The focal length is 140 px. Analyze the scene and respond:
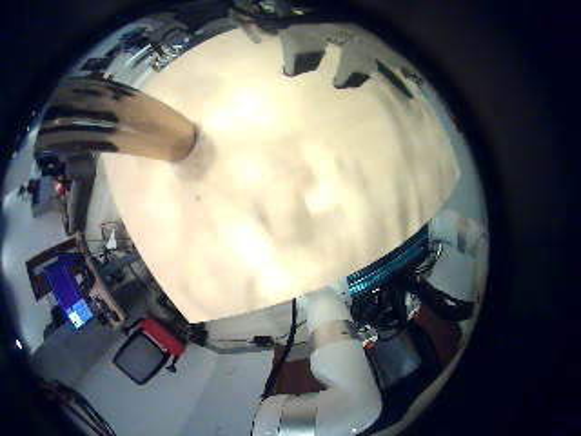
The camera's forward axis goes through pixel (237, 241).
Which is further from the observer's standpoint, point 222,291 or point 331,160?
point 222,291

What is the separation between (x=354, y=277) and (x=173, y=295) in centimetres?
53.6

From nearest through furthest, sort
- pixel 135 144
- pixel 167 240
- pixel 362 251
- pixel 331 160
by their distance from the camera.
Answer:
pixel 135 144 < pixel 331 160 < pixel 362 251 < pixel 167 240

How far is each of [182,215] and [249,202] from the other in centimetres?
15.7

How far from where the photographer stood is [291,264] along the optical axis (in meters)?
0.26

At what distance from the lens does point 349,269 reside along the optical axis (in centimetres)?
22.9

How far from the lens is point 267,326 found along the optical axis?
1.32m

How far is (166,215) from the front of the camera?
30.7cm

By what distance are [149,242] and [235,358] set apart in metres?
1.88

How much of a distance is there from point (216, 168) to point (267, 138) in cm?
10.9

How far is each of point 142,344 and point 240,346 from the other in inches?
47.90

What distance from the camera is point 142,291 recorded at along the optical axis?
1.93 metres

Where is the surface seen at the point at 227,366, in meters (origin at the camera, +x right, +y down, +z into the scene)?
(-0.150, 1.589, 1.340)

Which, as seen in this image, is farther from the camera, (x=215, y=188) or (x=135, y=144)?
(x=215, y=188)

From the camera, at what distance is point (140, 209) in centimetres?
32.7

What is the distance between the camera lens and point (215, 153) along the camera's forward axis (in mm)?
233

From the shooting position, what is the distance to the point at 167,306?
5.544 ft

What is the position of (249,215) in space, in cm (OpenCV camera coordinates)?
(1.9, -5.1, 25.4)

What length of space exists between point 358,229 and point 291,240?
0.443 feet

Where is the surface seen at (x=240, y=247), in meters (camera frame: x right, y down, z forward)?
(0.002, 0.013, 0.280)

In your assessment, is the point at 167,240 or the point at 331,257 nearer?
the point at 331,257

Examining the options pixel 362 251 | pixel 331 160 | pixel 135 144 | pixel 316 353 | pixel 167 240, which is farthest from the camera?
pixel 167 240

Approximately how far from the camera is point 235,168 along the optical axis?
23.3 centimetres
